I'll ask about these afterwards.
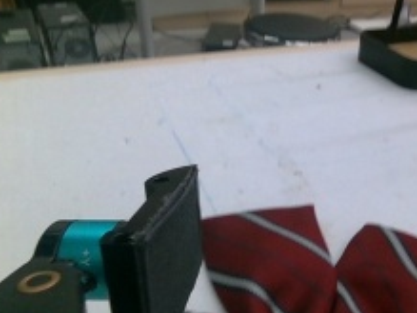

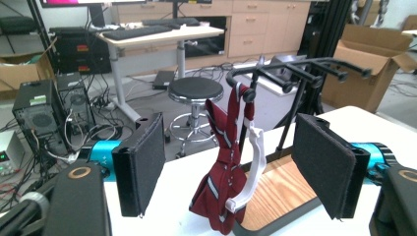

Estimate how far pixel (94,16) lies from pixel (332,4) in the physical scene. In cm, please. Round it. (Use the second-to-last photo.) approx 157 centimetres
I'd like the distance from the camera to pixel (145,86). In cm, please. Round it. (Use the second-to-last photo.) Looks like 38 centimetres.
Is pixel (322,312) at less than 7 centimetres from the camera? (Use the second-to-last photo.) nope
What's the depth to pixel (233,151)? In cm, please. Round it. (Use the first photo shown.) Roughly 29 centimetres.
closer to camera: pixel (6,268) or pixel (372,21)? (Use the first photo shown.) Pixel (6,268) is in front.
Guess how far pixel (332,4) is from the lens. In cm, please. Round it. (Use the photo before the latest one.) Close to 284 centimetres.
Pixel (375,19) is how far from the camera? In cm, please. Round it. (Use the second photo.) Pixel (375,19) sits about 317 centimetres away.
